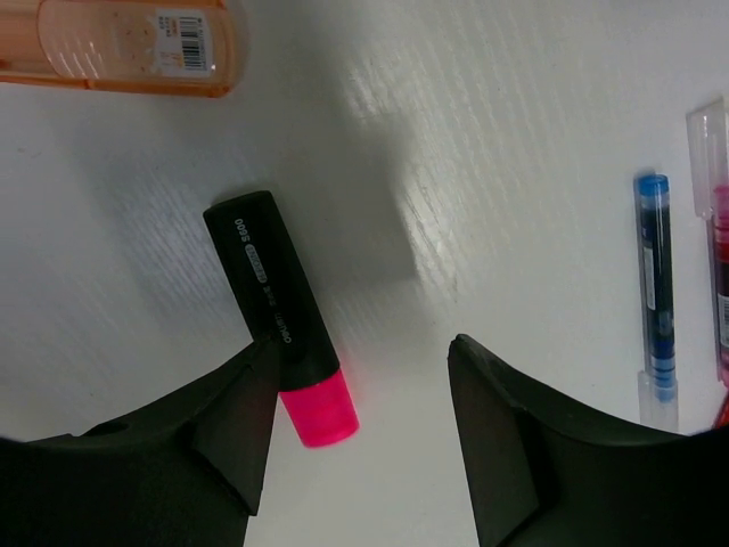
Which is the more faraway one, the point at (x=303, y=62) or the point at (x=227, y=378)?

point at (x=303, y=62)

Say the depth of the point at (x=116, y=229). [mm] Digits only.

152

how far is it the point at (x=587, y=323) to the point at (x=303, y=62)
[mm] Digits only.

155

Depth of the point at (x=357, y=95) from the viewer in mm? Digits only.

145

Please compare the point at (x=105, y=425) and the point at (x=582, y=352) and say which is nearer to the camera.

point at (x=105, y=425)

